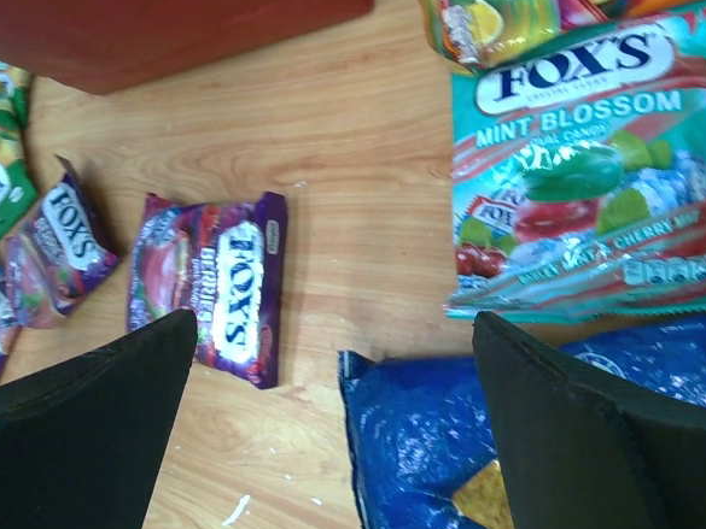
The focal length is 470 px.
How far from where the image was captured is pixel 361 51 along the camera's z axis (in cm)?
33.2

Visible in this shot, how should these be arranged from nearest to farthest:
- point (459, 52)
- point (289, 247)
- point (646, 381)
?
point (646, 381) → point (459, 52) → point (289, 247)

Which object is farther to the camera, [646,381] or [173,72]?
[173,72]

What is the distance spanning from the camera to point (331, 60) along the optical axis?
13.56 inches

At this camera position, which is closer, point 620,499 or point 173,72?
point 620,499

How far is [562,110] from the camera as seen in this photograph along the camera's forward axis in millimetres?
239

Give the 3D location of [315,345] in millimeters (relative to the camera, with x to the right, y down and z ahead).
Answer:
(-26, 55, 323)

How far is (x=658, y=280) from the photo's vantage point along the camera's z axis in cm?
20.7

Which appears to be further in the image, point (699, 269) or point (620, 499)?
point (699, 269)

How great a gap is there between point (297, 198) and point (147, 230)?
12.6 centimetres

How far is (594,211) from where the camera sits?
222 mm

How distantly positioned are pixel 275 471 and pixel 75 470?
0.263 meters

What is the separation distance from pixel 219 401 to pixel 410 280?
0.180 meters

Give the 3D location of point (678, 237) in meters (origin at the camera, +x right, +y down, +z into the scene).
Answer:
(0.143, -0.012, 0.204)

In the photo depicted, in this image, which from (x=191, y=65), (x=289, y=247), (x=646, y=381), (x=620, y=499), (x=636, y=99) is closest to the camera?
(x=620, y=499)

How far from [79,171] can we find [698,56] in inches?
20.62

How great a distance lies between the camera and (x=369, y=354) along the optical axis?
11.88 inches

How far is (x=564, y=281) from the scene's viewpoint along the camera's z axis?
22.8 centimetres

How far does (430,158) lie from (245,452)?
244mm

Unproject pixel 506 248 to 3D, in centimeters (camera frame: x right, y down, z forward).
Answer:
(8.0, -0.8, 24.6)

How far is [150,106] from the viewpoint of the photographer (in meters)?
0.442

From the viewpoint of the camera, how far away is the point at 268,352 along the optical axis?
323mm

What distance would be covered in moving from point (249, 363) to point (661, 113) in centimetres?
27.3
